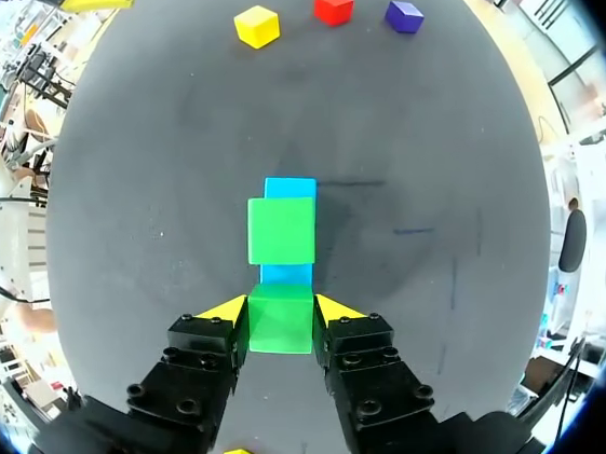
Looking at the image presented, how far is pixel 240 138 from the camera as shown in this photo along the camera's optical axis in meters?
0.160

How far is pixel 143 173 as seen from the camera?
0.157m

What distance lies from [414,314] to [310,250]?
12.1 cm

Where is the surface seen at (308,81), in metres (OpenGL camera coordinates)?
(0.006, 0.121, -0.163)

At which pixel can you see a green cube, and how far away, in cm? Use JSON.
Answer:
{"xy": [279, 332], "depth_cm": 9.4}

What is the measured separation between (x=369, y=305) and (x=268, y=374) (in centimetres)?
9.7

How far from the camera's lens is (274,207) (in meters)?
0.101

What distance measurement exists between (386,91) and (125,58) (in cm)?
30.9

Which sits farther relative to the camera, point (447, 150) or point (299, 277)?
point (447, 150)

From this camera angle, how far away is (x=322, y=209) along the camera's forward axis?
0.160 metres

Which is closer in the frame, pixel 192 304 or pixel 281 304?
pixel 281 304

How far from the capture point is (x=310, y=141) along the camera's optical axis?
0.161 m

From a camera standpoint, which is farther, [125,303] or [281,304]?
[125,303]

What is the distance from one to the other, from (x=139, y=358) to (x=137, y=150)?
20.0cm

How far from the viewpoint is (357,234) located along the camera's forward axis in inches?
6.29

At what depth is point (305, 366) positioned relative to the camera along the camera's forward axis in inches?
6.13

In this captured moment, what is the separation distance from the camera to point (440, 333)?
6.26 inches

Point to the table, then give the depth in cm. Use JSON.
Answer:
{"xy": [140, 181], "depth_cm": 15.6}

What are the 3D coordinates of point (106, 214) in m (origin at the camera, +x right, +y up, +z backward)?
(-0.182, 0.009, -0.154)
